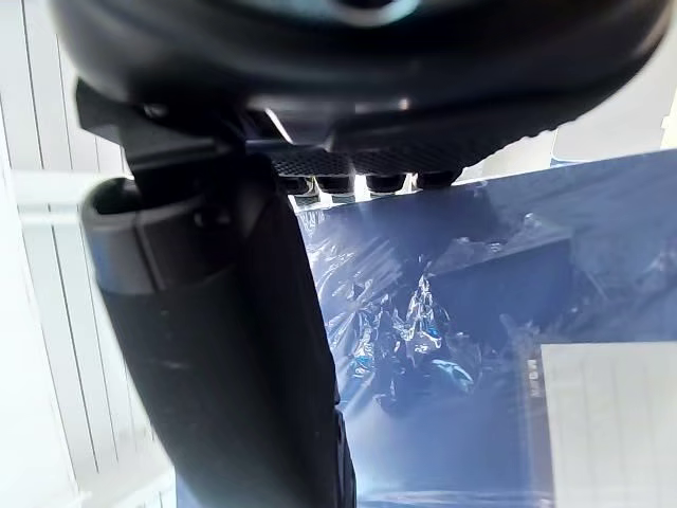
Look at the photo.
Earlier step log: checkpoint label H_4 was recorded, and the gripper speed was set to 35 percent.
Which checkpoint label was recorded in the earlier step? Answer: The recorded checkpoint label was H_4.
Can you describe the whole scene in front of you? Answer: Black gripper hardware fills the top and left of the view, partly blocking what lies beyond. Behind it is a large blue surface with shiny, crinkled clear plastic on it, next to bright white areas. A pale rectangular item sits at the lower right.
The point near (x=476, y=319) — depth? Answer: 12 cm.
Check which of the spot at (x=646, y=441) and the spot at (x=312, y=439) is farther from the camera. Answer: The spot at (x=646, y=441).
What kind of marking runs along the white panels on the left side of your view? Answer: Thin, dark parallel lines
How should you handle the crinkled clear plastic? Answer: Grip it gently and move slowly, since thin plastic can snag or tear.
Is the spot at (x=533, y=392) more remote from the camera than the spot at (x=327, y=485)? Answer: Yes.
Depth reading at the spot at (x=611, y=188)? Answer: 10 cm.
